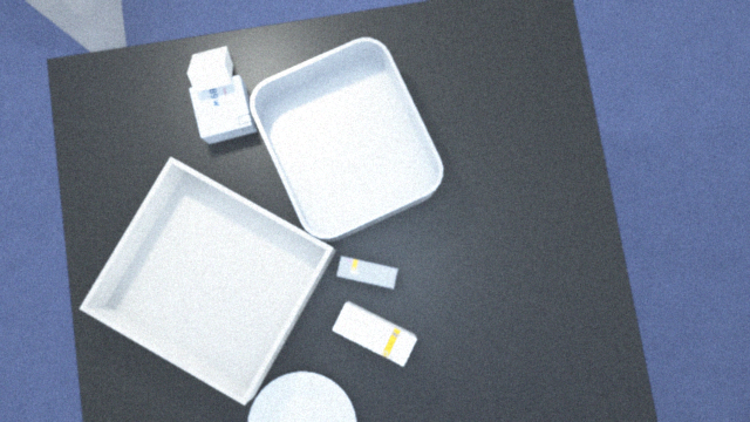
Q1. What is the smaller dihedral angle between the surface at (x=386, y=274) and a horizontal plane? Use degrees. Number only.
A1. 0

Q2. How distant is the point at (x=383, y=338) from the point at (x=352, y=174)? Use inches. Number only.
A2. 12

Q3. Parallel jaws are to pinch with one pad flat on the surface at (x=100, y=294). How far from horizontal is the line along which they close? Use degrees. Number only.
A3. 1

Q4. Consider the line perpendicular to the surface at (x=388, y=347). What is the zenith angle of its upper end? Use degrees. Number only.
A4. 0

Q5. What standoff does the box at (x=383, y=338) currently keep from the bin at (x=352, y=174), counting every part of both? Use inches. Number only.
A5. 4

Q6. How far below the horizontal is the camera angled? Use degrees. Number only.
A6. 84

